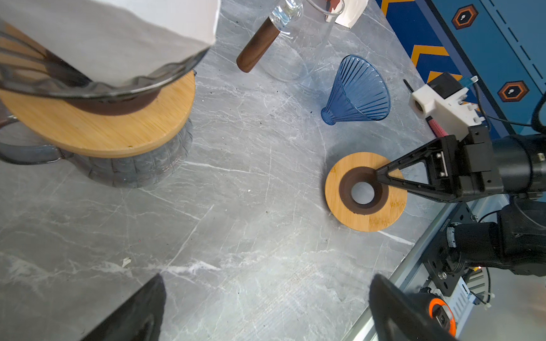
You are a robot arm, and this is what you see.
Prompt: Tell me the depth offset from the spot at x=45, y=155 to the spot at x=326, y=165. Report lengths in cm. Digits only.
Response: 14.2

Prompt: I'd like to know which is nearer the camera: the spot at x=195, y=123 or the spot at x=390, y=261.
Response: spot at x=195, y=123

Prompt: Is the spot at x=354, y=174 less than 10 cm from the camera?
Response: Nope

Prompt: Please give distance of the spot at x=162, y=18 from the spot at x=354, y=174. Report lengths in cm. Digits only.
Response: 28.1

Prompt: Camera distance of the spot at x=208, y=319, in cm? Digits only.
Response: 20.6

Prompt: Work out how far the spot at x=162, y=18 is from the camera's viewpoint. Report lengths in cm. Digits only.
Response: 6.2

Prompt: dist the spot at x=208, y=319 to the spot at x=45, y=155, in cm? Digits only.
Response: 20.6

